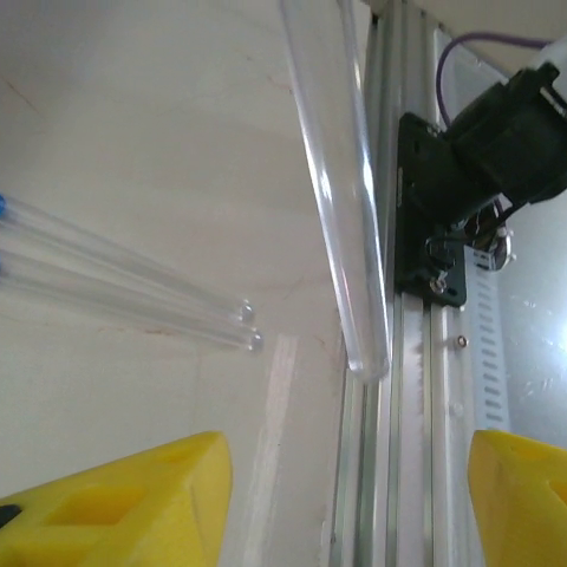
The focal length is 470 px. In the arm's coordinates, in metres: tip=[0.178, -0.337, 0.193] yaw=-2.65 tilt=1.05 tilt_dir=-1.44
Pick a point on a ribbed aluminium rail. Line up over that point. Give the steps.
Ribbed aluminium rail: pixel (408, 448)
Spot straight below the gripper: (168, 502)
Gap right in the image ≈ 0.153 m
Gap up in the image ≈ 0.037 m
Image right, in the arm's axes = (cos(yaw), sin(yaw)) = (cos(-2.65), sin(-2.65)) = (-0.882, -0.472)
Image up, in the arm's axes = (-sin(yaw), cos(yaw)) = (0.472, -0.882)
Move = gap right × image right + gap up × image up = 0.153 × (-0.882, -0.472) + 0.037 × (0.472, -0.882) = (-0.117, -0.105) m
Target = tip + move = (0.178, -0.337) + (-0.117, -0.105) = (0.061, -0.442) m
Length of the move = √((-0.117)² + (-0.105)²) = 0.157 m
Lined up before the move (within 0.02 m)? 0.157 ≥ 0.02, so no
